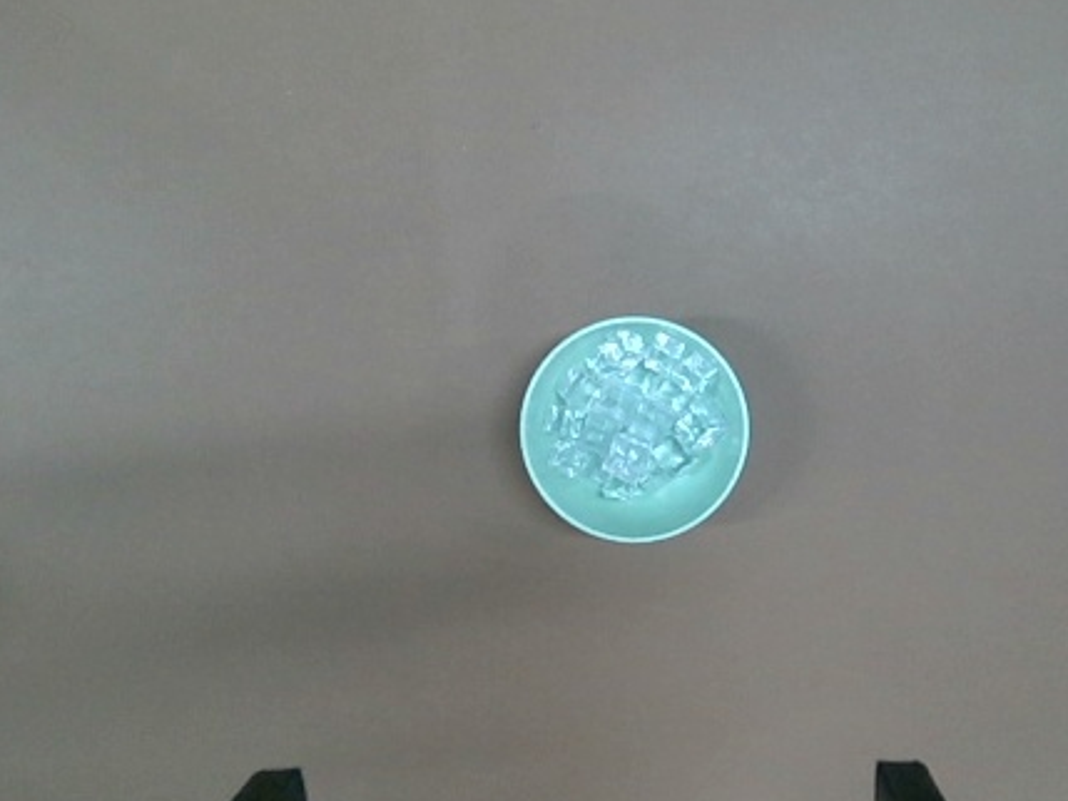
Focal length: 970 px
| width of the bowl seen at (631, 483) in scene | 136 millimetres |
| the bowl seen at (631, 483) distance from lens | 598 millimetres |
